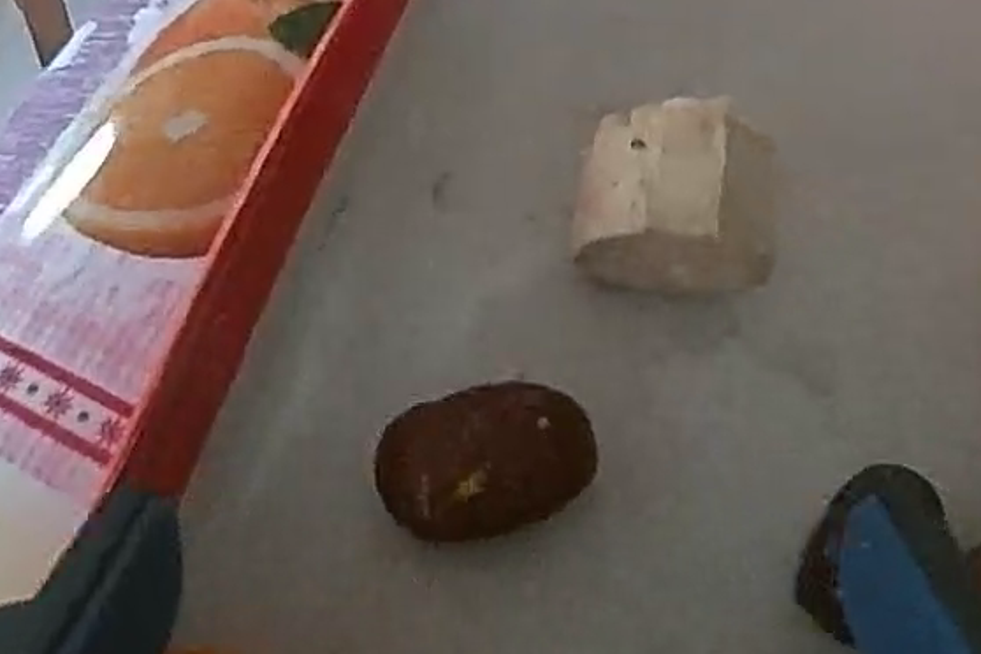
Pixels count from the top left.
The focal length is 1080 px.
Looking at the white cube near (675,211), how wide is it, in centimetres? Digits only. 2.8
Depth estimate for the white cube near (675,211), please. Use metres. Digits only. 0.147
